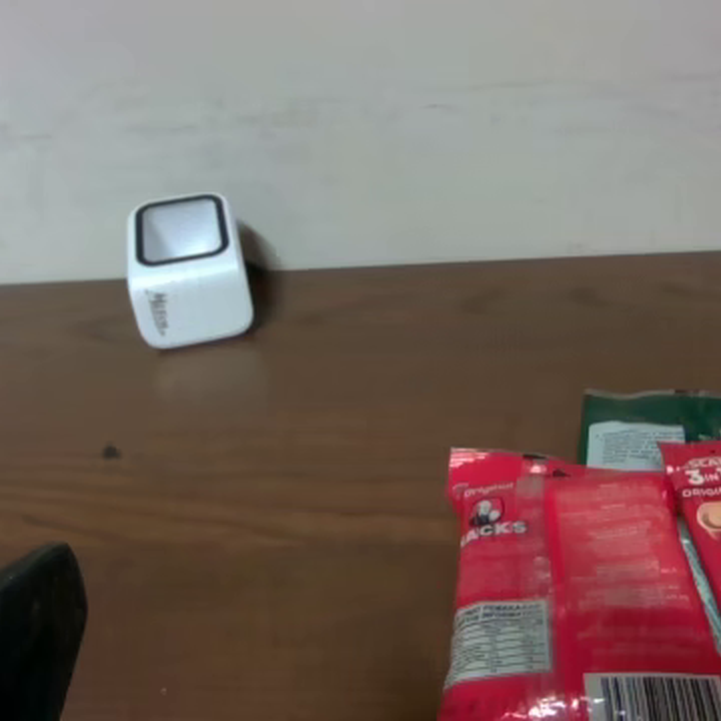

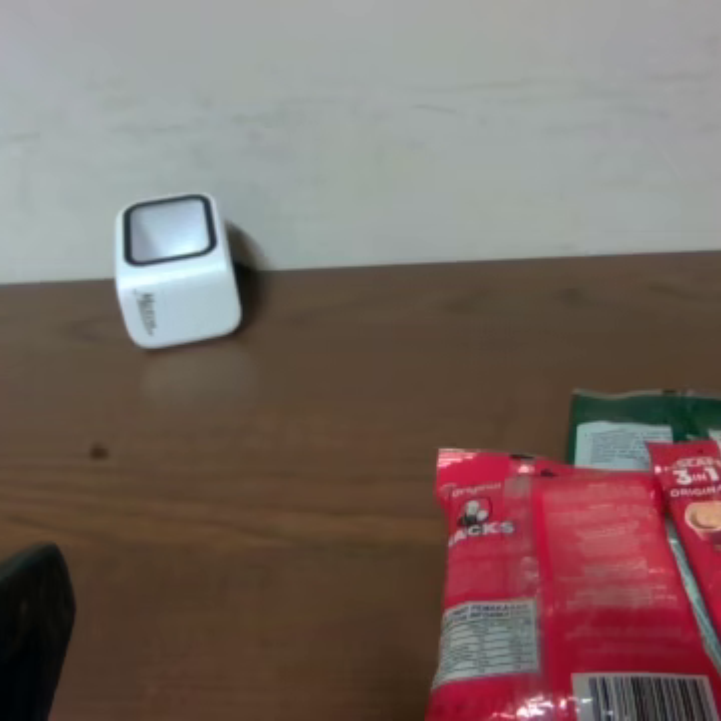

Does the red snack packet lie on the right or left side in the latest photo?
right
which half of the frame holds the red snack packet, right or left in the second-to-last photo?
right
